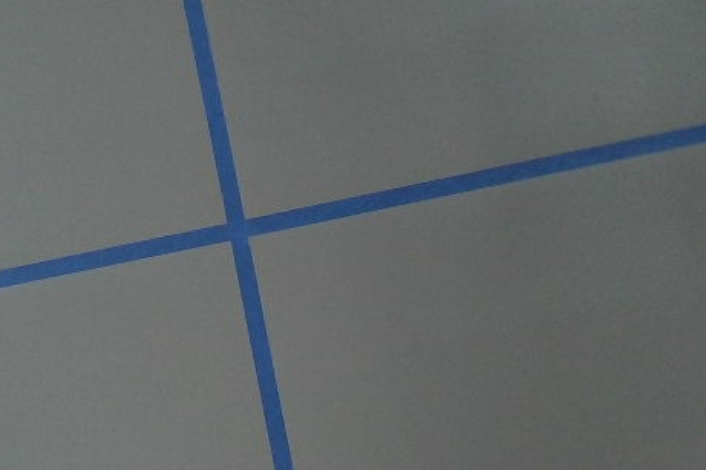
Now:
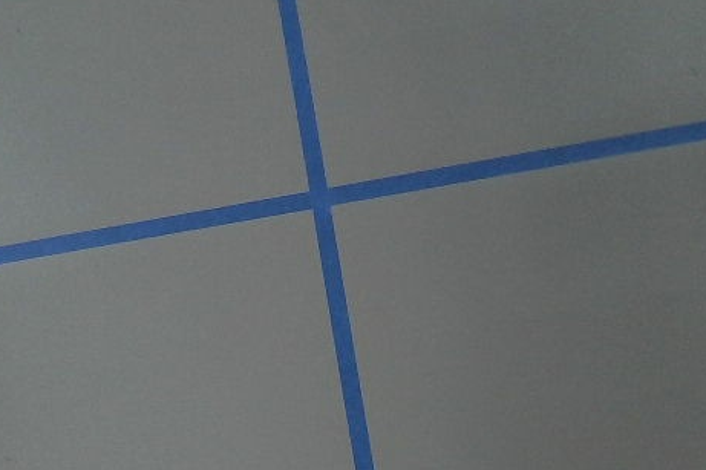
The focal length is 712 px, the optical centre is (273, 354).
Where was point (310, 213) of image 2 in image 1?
[228, 245]
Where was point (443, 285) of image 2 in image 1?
[362, 312]
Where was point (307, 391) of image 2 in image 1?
[231, 422]
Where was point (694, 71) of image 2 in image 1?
[596, 95]
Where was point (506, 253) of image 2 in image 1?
[422, 278]
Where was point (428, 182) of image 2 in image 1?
[343, 211]
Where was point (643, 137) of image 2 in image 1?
[550, 161]
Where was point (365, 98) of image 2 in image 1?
[279, 130]
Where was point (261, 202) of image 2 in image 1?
[179, 236]
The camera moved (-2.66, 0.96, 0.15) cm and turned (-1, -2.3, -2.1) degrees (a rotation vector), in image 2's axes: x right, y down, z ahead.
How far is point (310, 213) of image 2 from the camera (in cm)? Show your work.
In image 1: (228, 245)
Lens distortion: small
Corrected for the turn = (228, 245) rotated by (1, 2.3, 2.1) degrees = (261, 231)
Disparity in x = 261 − 310 = -49 px
Pixels from centre = 261 − 273 = -12 px
Depth = (focal length × move right − pixels from centre × move ahead) / disparity = (712 × (-2.66) − (-12) × 0.15) / (-49) = (-1893.92 − (-1.8)) / (-49) = -1892.12 / (-49) = 38.6 cm
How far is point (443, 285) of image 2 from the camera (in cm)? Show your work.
In image 1: (362, 312)
Lens distortion: small
Corrected for the turn = (362, 312) rotated by (1, 2.3, 2.1) degrees = (393, 303)
Disparity in x = 393 − 443 = -50 px
Pixels from centre = 393 − 273 = 120 px
Depth = (focal length × move right − pixels from centre × move ahead) / disparity = (712 × (-2.66) − 120 × 0.15) / (-50) = (-1893.92 − 18) / (-50) = -1911.92 / (-50) = 38.2 cm
